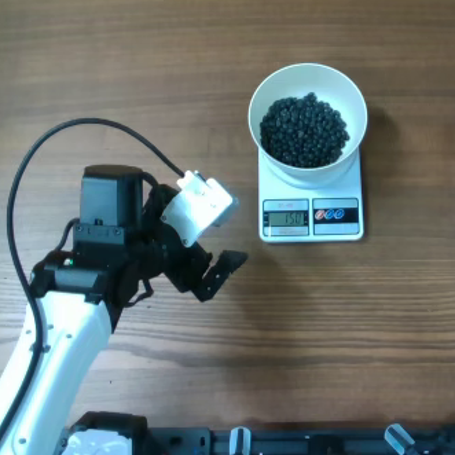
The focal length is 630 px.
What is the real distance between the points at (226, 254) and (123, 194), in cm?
15.0
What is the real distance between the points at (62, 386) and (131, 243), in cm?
19.3
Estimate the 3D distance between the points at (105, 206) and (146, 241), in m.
0.088
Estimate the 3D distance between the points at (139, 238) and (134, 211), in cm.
4.2
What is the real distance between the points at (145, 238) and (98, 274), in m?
0.127
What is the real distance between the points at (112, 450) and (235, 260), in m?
0.240
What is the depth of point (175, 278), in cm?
73.2
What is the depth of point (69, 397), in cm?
50.8
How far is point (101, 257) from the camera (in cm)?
57.7
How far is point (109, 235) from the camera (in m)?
0.612
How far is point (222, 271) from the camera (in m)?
0.726
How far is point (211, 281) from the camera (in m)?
0.729
